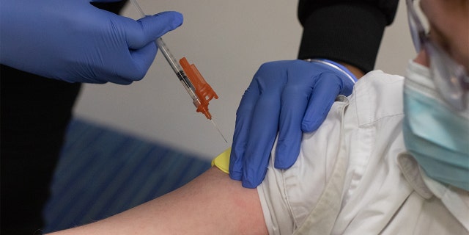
the clear syringe barrel at (178, 70) breadth ... 0.7 cm
nearer item, the blue nitrile glove at (282, 114) vs the blue surgical face mask ... the blue surgical face mask
measured depth of the clear syringe barrel at (178, 70) ... 65.3 cm
